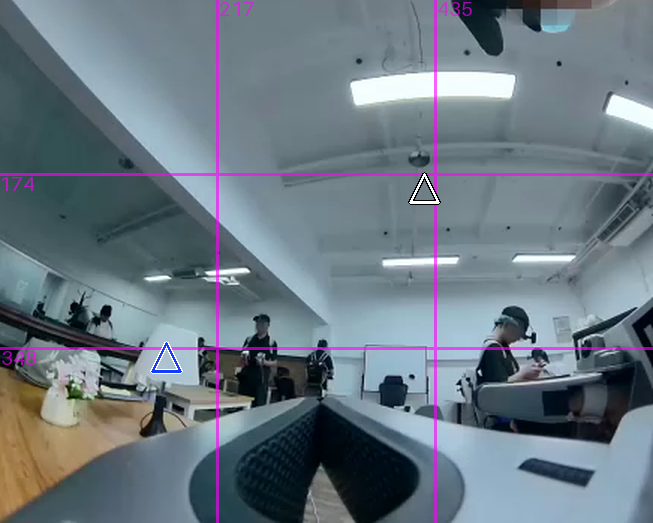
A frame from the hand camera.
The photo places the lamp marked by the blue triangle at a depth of 53 centimeters.
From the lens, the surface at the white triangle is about 292 centimeters away.
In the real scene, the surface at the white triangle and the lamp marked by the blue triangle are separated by 325 centimeters, point to point.
